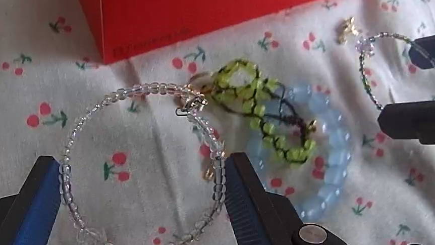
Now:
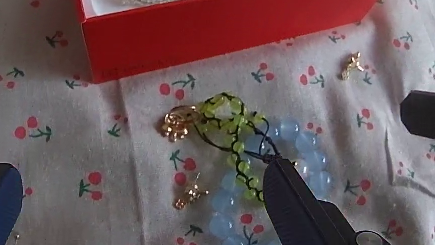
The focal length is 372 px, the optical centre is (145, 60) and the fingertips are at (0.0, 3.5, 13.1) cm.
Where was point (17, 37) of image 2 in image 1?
[20, 25]
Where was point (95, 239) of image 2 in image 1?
[129, 222]
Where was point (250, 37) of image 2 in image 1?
[251, 8]
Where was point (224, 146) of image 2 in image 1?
[244, 112]
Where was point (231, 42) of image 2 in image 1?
[234, 14]
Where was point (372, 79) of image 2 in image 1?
[367, 41]
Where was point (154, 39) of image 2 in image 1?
[166, 8]
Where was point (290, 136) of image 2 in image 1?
[303, 99]
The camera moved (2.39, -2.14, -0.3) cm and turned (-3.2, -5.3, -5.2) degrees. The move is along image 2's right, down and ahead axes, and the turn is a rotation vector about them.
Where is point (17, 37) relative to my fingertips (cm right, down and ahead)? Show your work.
Same point in image 1: (20, 25)
Lens distortion: small
Corrected for the turn = (20, 25) rotated by (3.2, 5.3, 5.2) degrees = (61, -4)
Parallax in x = 61 - 17 = 44 px
Pixels from centre = 61 - 145 = -84 px
Depth = (focal length * move right - pixels from centre * move ahead) / parallax = (372 * 2.39 - (-84) * (-0.3)) / 44 = (889.08 - 25.2) / 44 = 863.88 / 44 = 19.6 cm
Right of the camera ≈ -7.0 cm
Down from the camera ≈ -1.3 cm
From the fingertips = (right, down, depth) - fingertips = (-7.0, -1.3, 19.6) - (0.0, 3.5, 13.1) = (-7.0, -4.8, 6.5) cm
Between the fingers? no
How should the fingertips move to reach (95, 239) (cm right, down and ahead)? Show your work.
Same point in image 1: (129, 222)
Lens distortion: large, but it mostly cancels out here
Corrected for the turn = (129, 222) rotated by (3.2, 5.3, 5.2) degrees = (150, 197)
Parallax in x = 150 - 95 = 55 px
Pixels from centre = 150 - 145 = 5 px
Depth = (focal length * move right - pixels from centre * move ahead) / parallax = (372 * 2.39 - 5 * (-0.3)) / 55 = (889.08 - (-1.5)) / 55 = 890.58 / 55 = 16.2 cm
Right of the camera ≈ -2.4 cm
Down from the camera ≈ 8.5 cm
From the fingertips = (right, down, depth) - fingertips = (-2.4, 8.5, 16.2) - (0.0, 3.5, 13.1) = (-2.4, 5.0, 3.1) cm
Between the fingers? no
